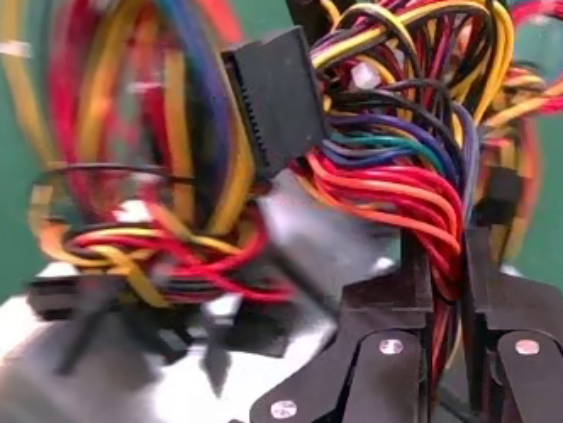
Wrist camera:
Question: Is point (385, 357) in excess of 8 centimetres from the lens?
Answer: Yes.

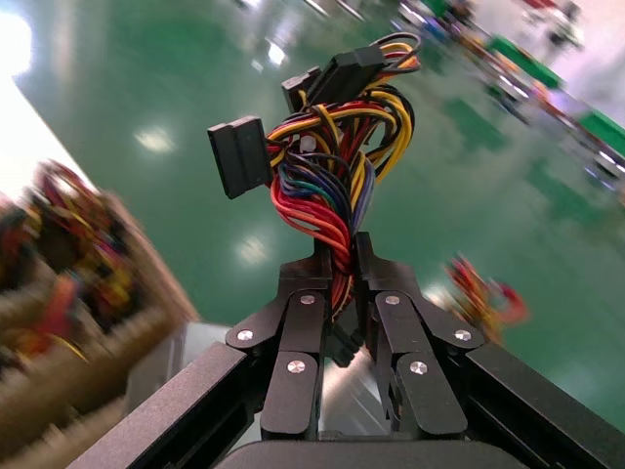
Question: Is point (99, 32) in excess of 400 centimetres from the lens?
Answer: No.

